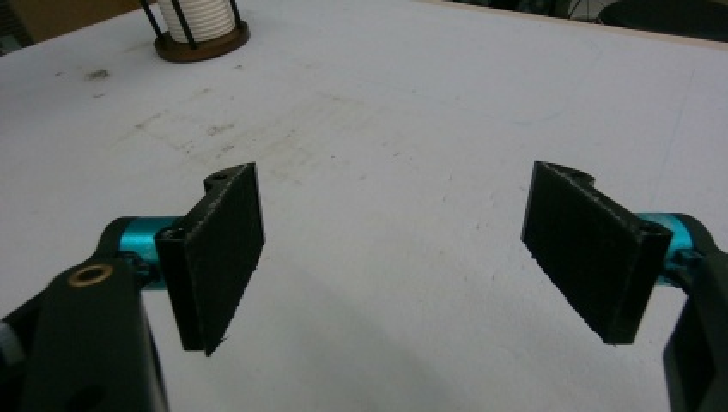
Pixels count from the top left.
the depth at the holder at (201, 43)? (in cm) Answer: Somewhere near 40 cm.
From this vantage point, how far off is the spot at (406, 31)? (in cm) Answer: 41 cm from the camera.
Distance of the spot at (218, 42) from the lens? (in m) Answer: Somewhere near 0.40 m.
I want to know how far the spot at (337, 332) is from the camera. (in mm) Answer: I'd say 171 mm.
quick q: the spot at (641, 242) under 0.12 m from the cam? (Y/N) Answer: Y
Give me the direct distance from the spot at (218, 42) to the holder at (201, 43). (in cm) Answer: Around 2 cm, point to point.
